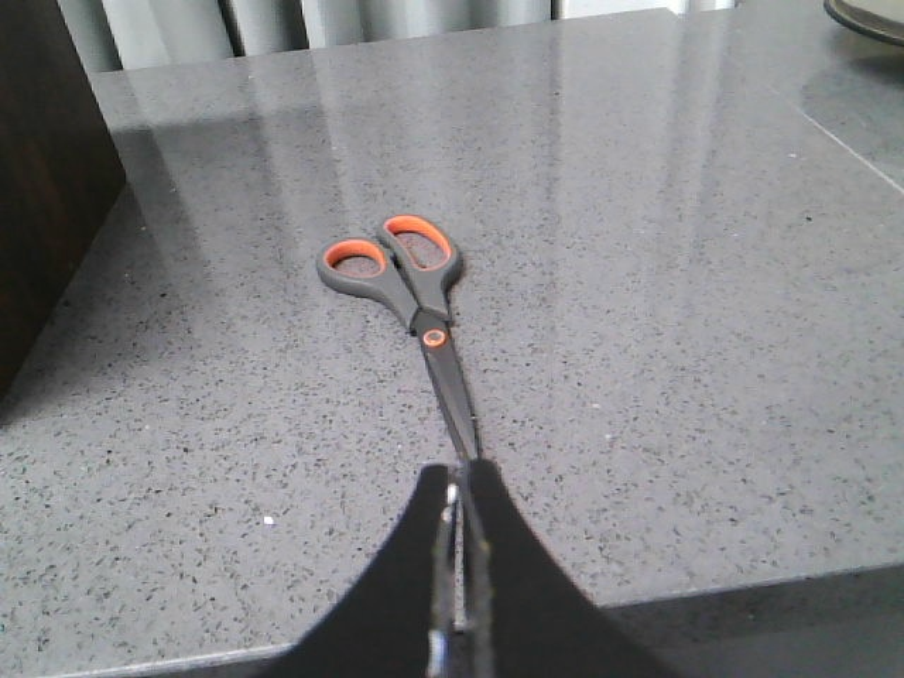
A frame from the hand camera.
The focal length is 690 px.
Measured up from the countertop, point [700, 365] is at 0.0 inches.
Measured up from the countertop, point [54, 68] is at 3.6 inches.
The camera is 8.8 inches above the countertop.
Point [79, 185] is 1.2 inches above the countertop.
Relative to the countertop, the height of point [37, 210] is 1.8 inches.
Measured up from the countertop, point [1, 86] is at 4.2 inches.
